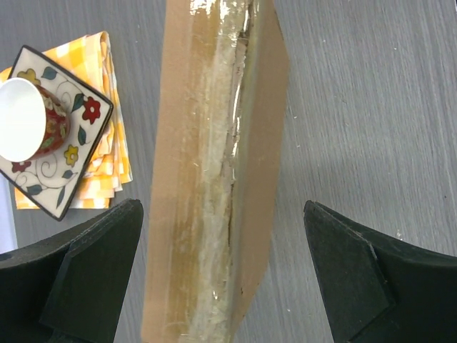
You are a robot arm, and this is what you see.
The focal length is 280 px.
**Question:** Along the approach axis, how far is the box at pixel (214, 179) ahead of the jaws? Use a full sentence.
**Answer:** Along where the gripper points, the separation between its tips and the box at pixel (214, 179) is 0.028 metres.

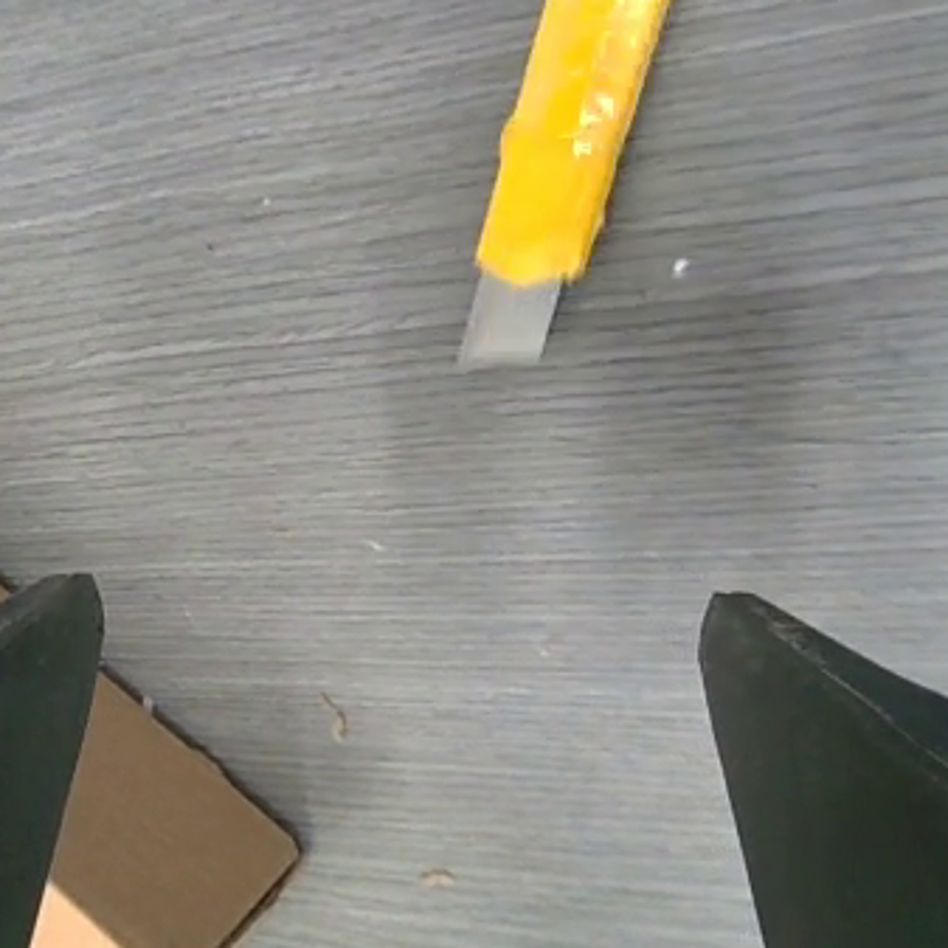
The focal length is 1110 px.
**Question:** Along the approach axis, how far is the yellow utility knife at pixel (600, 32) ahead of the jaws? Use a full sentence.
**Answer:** Along where the gripper points, the separation between its tips and the yellow utility knife at pixel (600, 32) is 0.108 metres.

